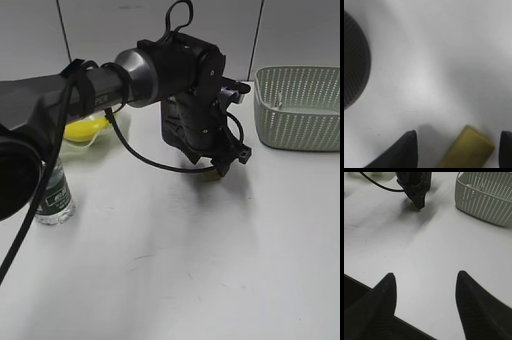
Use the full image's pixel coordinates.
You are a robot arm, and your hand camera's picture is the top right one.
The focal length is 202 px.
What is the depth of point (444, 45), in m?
0.137
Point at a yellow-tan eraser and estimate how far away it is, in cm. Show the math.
Position in the image: (466, 156)
Edge pixels: (451, 146), (482, 167)
Apparent span = √((482 − 451)² + (167 − 146)²) = 37 px
Physical span ≈ 2.4 cm
Depth = focal length × physical span / apparent span = 202 × 2.4 / 37 = 13.1 cm
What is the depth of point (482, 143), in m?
0.130
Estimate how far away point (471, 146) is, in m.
0.130
